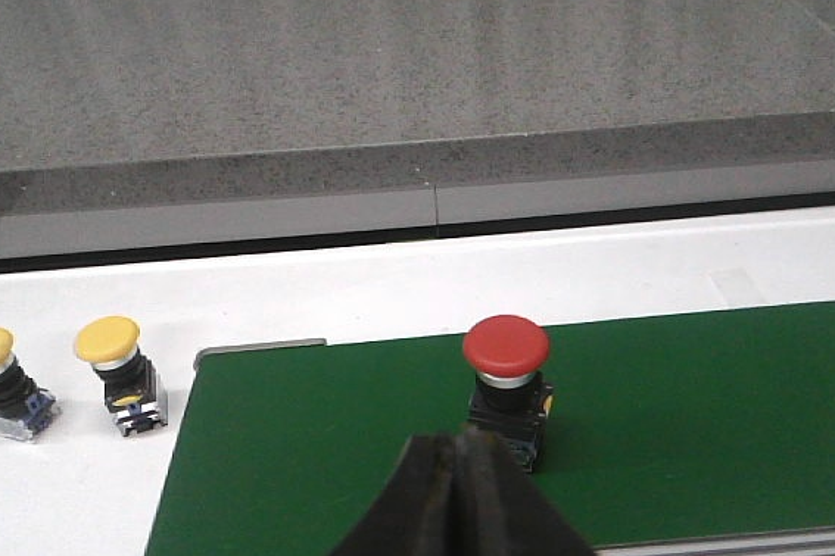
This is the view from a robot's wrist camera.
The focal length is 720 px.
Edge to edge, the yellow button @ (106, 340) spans 0.036 metres.
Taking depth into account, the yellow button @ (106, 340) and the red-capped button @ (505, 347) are 0.261 metres apart.
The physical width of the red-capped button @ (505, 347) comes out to 0.038 metres.
